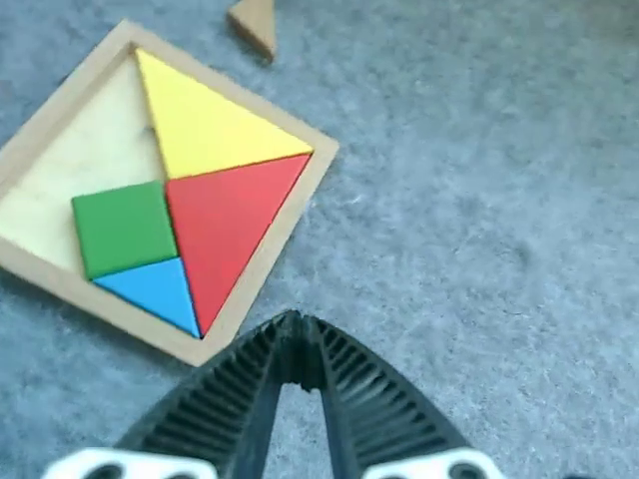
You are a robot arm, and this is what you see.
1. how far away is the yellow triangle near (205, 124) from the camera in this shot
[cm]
20.1cm.
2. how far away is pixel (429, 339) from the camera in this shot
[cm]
20.5cm.
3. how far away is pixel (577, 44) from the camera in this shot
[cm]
28.7cm.
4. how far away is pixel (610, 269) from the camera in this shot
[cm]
24.1cm.
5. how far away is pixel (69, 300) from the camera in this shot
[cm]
16.7cm.
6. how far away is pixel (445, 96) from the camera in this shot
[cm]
25.1cm.
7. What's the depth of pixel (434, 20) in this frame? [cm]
26.6cm.
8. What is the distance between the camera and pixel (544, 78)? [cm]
27.2cm.
